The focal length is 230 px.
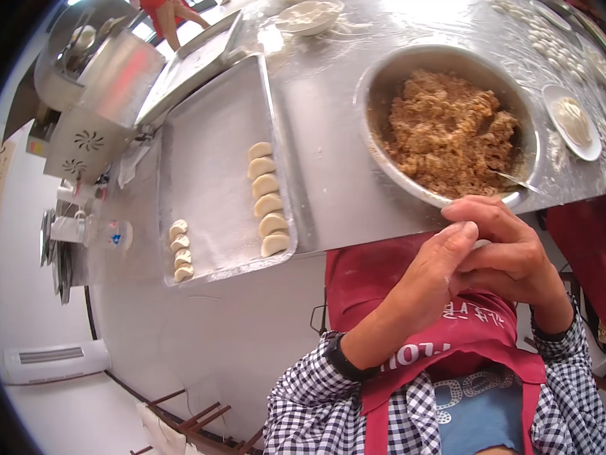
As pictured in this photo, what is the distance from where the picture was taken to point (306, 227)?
1.374ft

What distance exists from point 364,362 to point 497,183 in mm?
299

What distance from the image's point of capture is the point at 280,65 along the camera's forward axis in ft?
1.457

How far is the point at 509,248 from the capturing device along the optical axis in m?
0.129

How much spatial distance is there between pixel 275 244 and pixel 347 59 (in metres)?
0.402

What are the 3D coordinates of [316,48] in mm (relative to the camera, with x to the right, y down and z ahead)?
(18, -416, 421)

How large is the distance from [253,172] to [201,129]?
0.243m

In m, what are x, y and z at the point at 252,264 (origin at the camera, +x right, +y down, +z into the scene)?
(-0.078, 0.056, 0.350)

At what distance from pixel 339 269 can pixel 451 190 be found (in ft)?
0.792

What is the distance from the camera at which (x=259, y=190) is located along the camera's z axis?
0.389 m

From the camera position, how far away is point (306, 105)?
0.409 m

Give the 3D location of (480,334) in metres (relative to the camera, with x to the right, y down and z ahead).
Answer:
(0.223, 0.135, 0.207)

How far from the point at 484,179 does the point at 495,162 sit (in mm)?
34

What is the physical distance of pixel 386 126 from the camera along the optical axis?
32.1 cm

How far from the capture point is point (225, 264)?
423 millimetres

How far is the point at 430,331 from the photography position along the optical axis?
23.7 cm

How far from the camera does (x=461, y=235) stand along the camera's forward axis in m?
0.152
